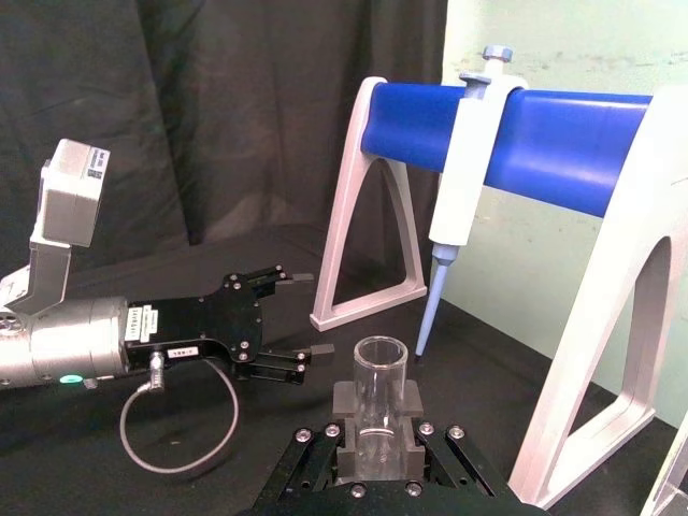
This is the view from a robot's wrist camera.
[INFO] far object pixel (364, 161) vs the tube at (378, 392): pixel (364, 161)
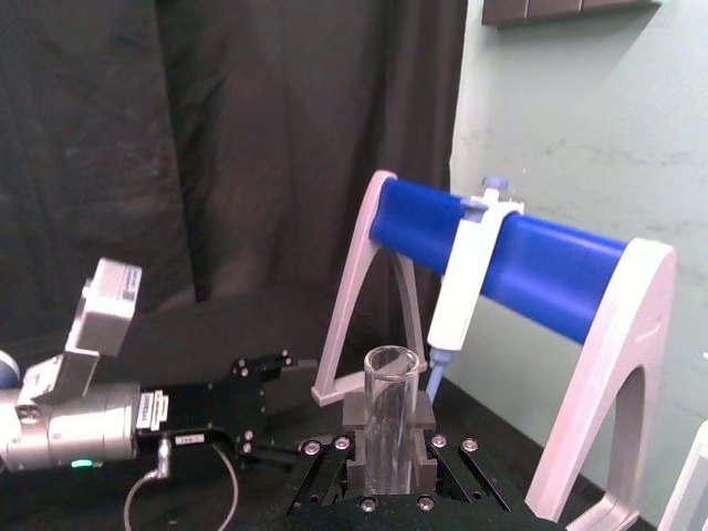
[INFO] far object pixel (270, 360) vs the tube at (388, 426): pixel (270, 360)
